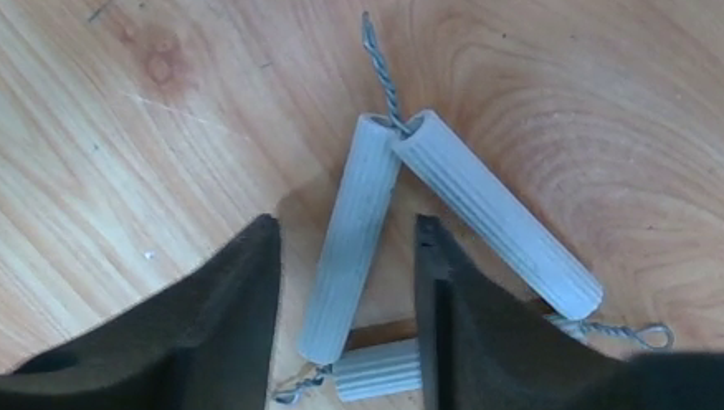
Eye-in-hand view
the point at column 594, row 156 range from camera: 14.4 centimeters
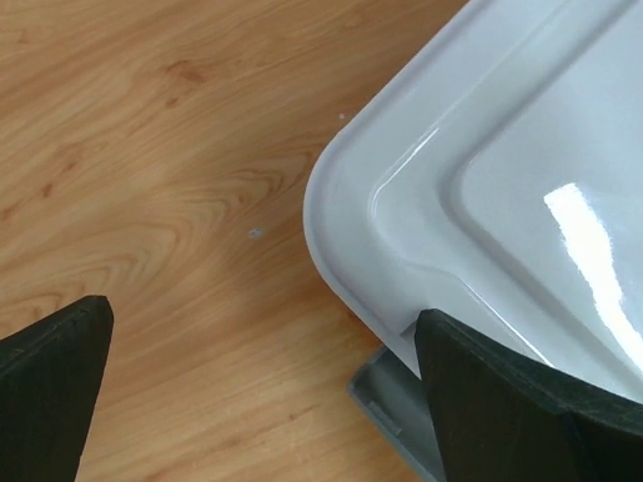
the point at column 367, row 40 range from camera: 31.2 centimeters
